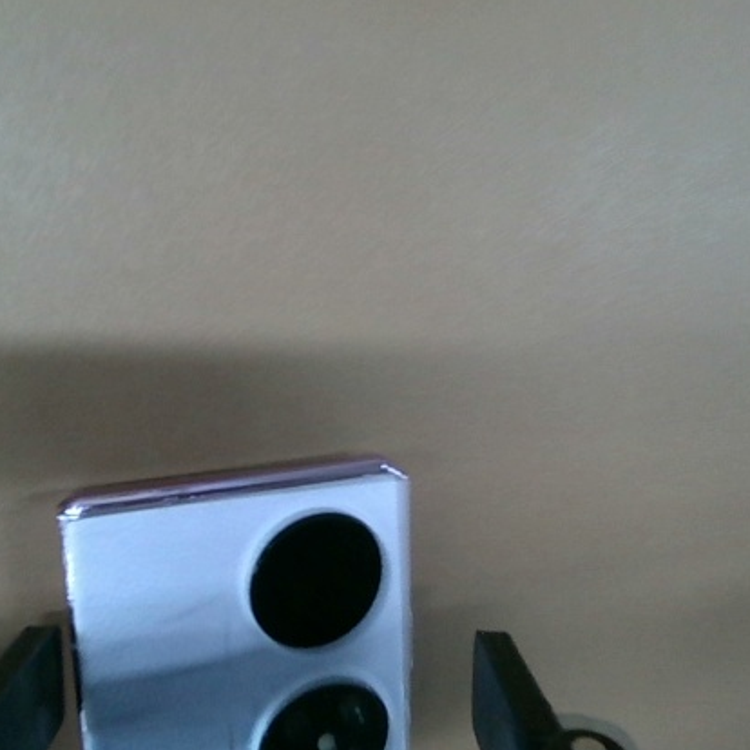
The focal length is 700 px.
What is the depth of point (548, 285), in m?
0.187
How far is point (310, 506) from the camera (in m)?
0.146
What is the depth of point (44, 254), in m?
0.145
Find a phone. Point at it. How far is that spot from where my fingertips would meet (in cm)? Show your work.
Where the fingertips would meet: pixel (269, 646), depth ≈ 16.4 cm
Phone: pixel (241, 618), depth ≈ 14.4 cm
Forward = object depth - fingertip depth = 14.4 - 16.4 = -2.0 cm
Right of the fingertips ≈ -0.4 cm
Down from the fingertips ≈ -1.3 cm
Straight-line distance = √(forward² + right² + down²) = √((-2.0)² + (-0.4)² + (-1.3)²) = 2.4 cm
